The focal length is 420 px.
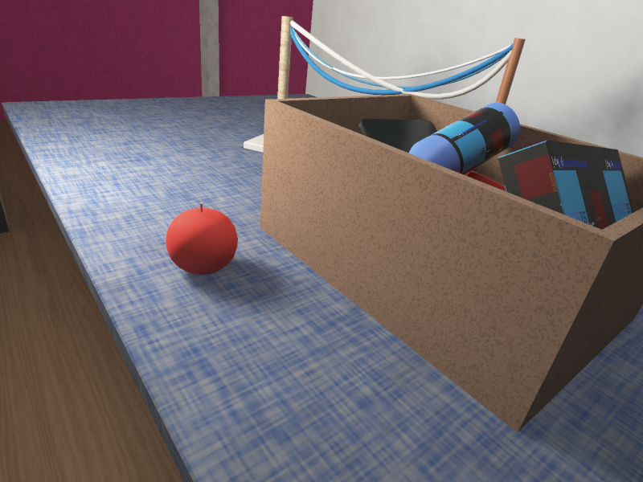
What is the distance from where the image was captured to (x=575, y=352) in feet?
1.083

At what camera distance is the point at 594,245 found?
0.827 ft

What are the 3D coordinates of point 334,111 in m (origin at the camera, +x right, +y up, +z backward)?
(0.017, 0.170, -0.552)

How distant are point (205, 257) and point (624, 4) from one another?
0.849 m

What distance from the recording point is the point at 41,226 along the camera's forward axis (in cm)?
183.8

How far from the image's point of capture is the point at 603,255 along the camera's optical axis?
0.250 m

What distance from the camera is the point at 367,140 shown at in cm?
38.1

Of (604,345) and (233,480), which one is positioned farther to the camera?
(604,345)

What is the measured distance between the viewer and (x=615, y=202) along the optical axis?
0.379m

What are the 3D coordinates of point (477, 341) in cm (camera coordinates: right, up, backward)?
(12.4, -8.0, -33.5)

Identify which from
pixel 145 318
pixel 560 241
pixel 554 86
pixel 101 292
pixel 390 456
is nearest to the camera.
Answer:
pixel 560 241

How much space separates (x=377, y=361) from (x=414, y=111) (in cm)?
40.7

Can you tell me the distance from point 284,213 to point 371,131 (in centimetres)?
14.3

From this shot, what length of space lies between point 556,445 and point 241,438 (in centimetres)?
23.6

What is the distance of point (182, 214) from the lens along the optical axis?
17.38 inches

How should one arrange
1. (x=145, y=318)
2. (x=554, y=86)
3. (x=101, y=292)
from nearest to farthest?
(x=145, y=318)
(x=101, y=292)
(x=554, y=86)

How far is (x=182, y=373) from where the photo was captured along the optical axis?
341 mm

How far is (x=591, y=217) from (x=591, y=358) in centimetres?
15.5

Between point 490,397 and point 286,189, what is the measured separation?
30.5 cm

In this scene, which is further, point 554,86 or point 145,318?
point 554,86

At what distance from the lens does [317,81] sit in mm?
1445

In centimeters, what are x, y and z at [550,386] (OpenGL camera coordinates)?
(17.9, -11.4, -32.8)

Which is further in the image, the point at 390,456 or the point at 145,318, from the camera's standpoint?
the point at 145,318
